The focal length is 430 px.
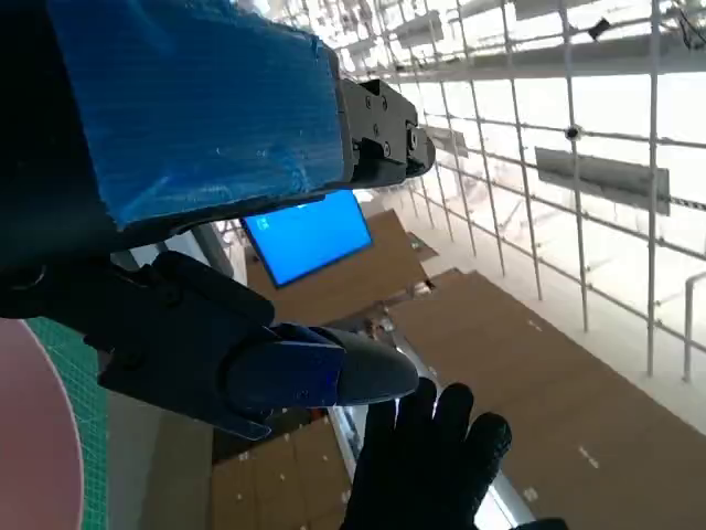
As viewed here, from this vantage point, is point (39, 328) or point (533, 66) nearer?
point (39, 328)

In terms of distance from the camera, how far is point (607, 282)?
3.158 m

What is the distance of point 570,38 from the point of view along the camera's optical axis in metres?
2.621

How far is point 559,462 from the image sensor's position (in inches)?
81.19

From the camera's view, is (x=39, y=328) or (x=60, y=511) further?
(x=39, y=328)

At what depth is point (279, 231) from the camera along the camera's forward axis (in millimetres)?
1276

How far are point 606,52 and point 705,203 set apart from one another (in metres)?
1.007

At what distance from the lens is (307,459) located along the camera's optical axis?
96.08 inches

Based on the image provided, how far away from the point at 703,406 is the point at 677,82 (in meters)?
1.767

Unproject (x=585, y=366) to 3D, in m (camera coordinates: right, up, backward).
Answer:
(1.367, -0.575, -2.513)

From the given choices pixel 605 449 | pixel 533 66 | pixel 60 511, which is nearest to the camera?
pixel 60 511

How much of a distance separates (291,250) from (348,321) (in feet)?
7.853

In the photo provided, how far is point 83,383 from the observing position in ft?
1.526

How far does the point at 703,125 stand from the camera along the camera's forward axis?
7.192 feet

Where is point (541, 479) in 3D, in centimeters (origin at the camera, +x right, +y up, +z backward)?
(88.9, -99.4, -201.3)

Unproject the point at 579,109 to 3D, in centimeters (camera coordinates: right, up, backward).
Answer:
(151.1, 104.6, -284.2)

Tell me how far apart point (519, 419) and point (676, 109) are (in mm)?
1850

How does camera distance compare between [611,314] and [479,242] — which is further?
[479,242]

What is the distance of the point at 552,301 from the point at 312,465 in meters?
2.330

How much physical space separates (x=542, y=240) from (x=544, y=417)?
1825 millimetres

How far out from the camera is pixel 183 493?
6.963 feet

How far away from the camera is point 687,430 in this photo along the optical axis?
81.23 inches

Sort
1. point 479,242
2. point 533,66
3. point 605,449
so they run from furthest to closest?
point 479,242, point 533,66, point 605,449
